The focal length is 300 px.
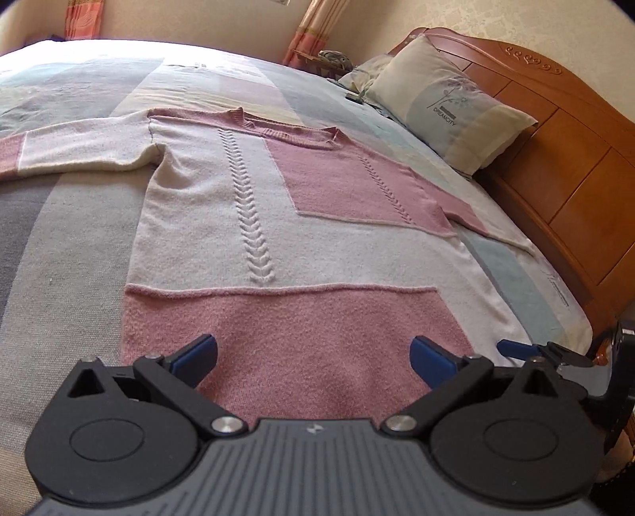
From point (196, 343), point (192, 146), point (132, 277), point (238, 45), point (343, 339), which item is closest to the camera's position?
point (196, 343)

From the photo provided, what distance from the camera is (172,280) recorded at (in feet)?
0.607

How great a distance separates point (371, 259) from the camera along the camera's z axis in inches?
11.64

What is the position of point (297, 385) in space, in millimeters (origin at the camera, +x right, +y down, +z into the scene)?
(-11, 72, 172)

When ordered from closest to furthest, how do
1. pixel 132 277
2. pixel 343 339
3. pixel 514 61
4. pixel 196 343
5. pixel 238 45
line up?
1. pixel 196 343
2. pixel 132 277
3. pixel 343 339
4. pixel 514 61
5. pixel 238 45

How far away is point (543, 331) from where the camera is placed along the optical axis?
1.219 feet

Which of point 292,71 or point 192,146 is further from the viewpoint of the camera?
point 292,71

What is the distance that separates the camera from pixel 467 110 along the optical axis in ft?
2.560

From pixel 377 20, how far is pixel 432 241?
7.803 ft

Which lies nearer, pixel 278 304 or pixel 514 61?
pixel 278 304

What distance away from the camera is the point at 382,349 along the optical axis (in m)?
0.218

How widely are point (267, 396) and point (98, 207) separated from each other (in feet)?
0.671

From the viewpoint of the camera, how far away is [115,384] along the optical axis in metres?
0.067

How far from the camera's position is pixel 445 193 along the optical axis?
1.929ft

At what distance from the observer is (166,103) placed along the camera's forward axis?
38.9 cm

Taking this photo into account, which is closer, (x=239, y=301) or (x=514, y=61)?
(x=239, y=301)

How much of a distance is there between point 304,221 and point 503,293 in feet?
1.088

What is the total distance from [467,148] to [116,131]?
0.940 meters

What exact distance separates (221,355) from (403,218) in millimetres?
309

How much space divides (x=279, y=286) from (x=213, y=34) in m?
2.430

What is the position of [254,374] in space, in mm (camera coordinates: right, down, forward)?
(-36, 64, 167)

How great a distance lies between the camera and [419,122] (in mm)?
928

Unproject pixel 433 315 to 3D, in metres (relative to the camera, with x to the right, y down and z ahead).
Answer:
(0.118, 0.047, 0.276)
